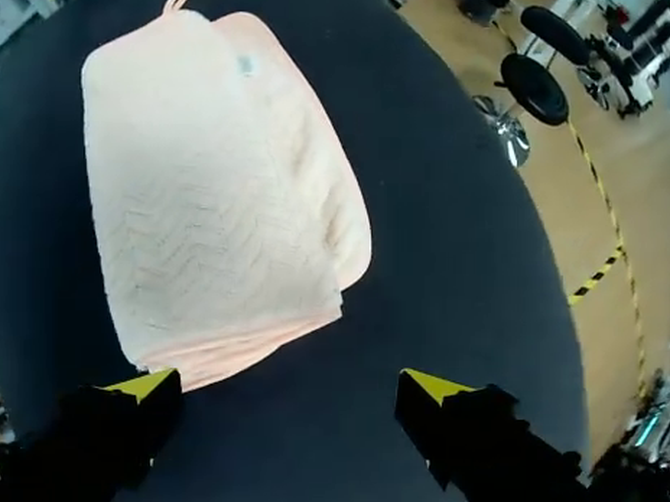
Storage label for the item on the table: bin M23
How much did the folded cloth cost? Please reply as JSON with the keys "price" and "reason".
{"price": null, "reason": "The photo doesn't show what the cloth cost, so I can't tell."}
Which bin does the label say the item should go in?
Bin M23
Compute the depth of the towel @ (215, 196) in camera coordinates.
209 mm.
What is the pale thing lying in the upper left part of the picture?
A folded pale pink towel
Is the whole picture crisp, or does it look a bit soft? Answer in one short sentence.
The picture looks a bit soft, with fine details slightly blurred.
